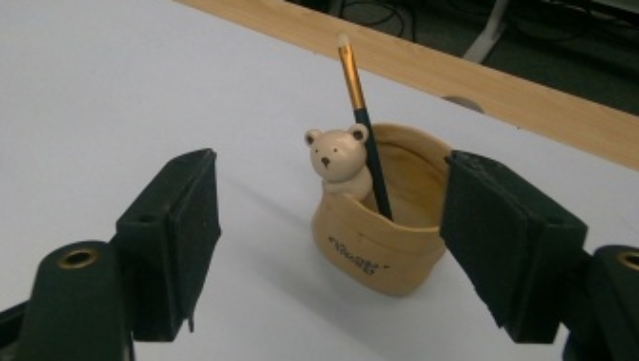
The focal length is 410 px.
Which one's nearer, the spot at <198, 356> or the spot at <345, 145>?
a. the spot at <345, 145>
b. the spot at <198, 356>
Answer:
a
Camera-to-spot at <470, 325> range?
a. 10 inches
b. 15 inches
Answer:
a
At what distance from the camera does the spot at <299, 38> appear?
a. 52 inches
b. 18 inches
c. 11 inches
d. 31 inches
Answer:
b
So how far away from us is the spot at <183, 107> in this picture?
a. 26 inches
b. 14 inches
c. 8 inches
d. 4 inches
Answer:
b
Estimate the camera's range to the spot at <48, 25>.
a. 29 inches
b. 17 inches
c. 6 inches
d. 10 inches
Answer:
b
